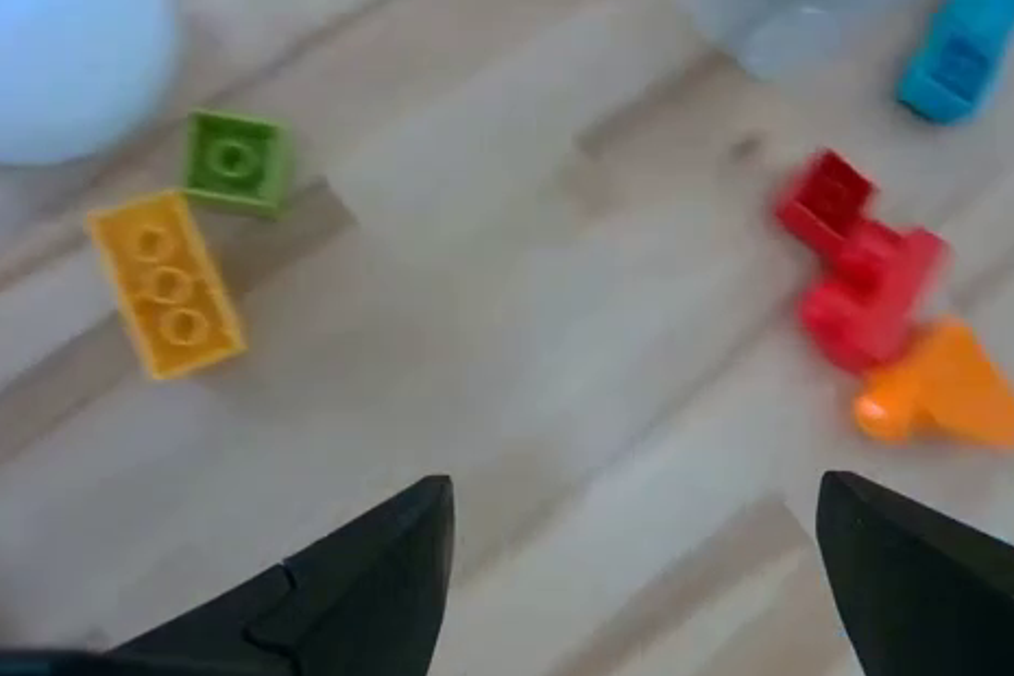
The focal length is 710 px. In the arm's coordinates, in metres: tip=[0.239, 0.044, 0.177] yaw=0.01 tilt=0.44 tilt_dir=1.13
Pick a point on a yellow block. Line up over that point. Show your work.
Yellow block: pixel (166, 284)
Spot straight below the gripper: (510, 442)
Offset right in the image ≈ -0.128 m
Offset up in the image ≈ 0.059 m
Image right, in the arm's axes = (cos(yaw), sin(yaw)) = (cos(0.01), sin(0.01)) = (1.000, 0.010)
Image up, in the arm's axes = (-sin(yaw), cos(yaw)) = (-0.010, 1.000)
Move = offset right × image right + offset up × image up = -0.128 × (1.000, 0.010) + 0.059 × (-0.010, 1.000) = (-0.129, 0.058) m
Goal = tip + move = (0.239, 0.044) + (-0.129, 0.058) = (0.110, 0.102) m
Distance to move = √((-0.129)² + 0.058²) = 0.141 m
Lined up already (within 0.02 m)? 0.141 ≥ 0.02, so no
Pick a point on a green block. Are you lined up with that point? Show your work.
Green block: pixel (232, 162)
Spot straight below the gripper: (510, 442)
Offset right in the image ≈ -0.108 m
Offset up in the image ≈ 0.106 m
Image right, in the arm's axes = (cos(yaw), sin(yaw)) = (cos(0.01), sin(0.01)) = (1.000, 0.010)
Image up, in the arm's axes = (-sin(yaw), cos(yaw)) = (-0.010, 1.000)
Move = offset right × image right + offset up × image up = -0.108 × (1.000, 0.010) + 0.106 × (-0.010, 1.000) = (-0.109, 0.105) m
Goal = tip + move = (0.239, 0.044) + (-0.109, 0.105) = (0.130, 0.149) m
Distance to move = √((-0.109)² + 0.105²) = 0.151 m
Lined up (within 0.02 m)? 0.151 ≥ 0.02, so no
